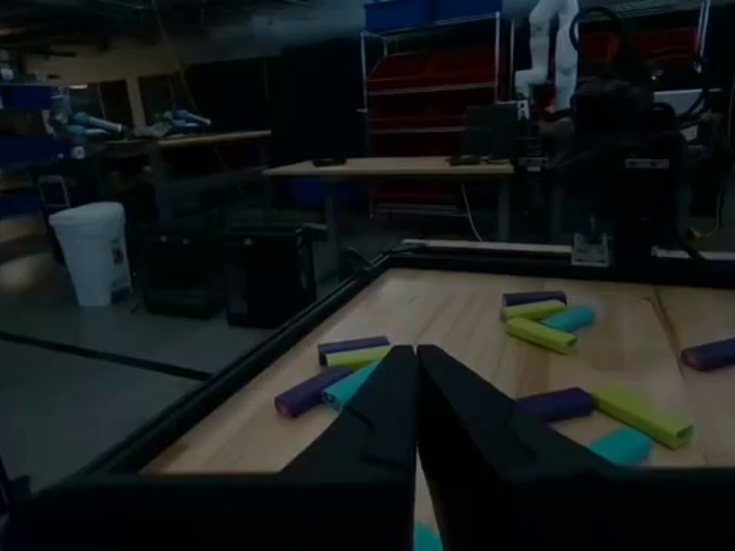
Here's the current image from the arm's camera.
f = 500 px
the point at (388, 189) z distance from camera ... 3.9 metres
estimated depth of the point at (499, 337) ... 0.5 metres
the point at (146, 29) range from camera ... 4.8 metres
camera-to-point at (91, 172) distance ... 3.6 metres
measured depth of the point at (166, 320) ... 2.9 metres
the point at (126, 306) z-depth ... 3.2 metres
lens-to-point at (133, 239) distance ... 3.3 metres
